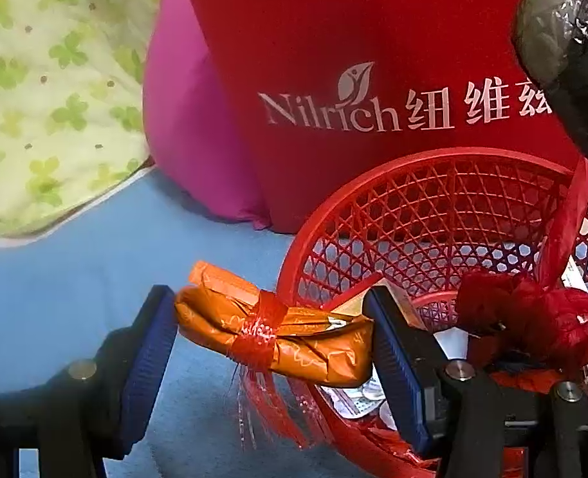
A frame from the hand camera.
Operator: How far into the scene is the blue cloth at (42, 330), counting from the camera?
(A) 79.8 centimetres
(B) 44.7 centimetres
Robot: B
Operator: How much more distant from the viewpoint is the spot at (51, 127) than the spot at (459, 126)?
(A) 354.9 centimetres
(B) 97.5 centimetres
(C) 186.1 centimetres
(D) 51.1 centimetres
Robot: D
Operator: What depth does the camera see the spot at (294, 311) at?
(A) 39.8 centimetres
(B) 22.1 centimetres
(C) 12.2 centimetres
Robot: C
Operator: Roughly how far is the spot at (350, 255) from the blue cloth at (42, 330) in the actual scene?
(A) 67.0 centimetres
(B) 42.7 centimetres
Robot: B
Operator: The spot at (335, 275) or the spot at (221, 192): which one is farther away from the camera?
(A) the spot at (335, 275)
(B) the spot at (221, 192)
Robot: B
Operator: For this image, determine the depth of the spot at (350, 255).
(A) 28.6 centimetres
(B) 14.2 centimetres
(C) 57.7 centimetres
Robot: A
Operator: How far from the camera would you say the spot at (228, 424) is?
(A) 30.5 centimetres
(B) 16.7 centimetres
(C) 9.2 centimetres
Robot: A
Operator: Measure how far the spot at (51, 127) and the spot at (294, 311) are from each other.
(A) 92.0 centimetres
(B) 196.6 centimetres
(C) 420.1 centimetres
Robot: A
